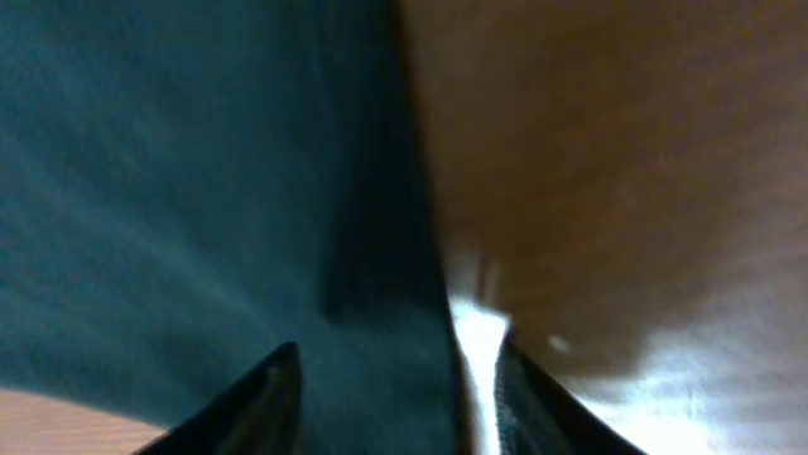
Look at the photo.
[request] Before grasping the fabric located at (215, 220), what lateral and vertical alignment move is needed?
[reply] left by 51 millimetres; up by 26 millimetres
[request] How far does the hand have to reach forward to get level with the fabric located at (215, 220)?
[reply] 30 millimetres
